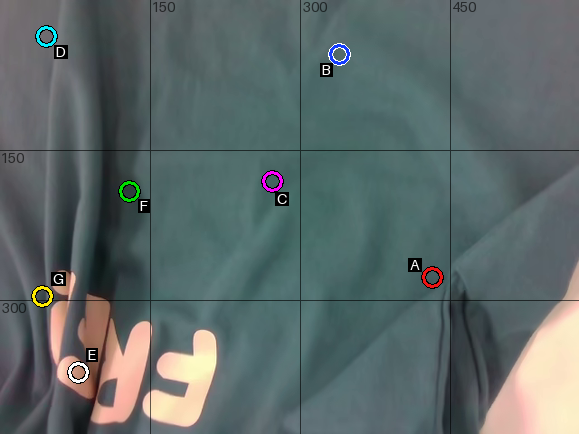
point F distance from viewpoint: 30.1 cm
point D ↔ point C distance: 19.0 cm
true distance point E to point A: 17.2 cm
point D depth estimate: 35.1 cm
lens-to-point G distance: 30.2 cm
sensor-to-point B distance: 28.1 cm
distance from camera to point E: 26.3 cm
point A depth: 24.1 cm
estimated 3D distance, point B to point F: 13.4 cm
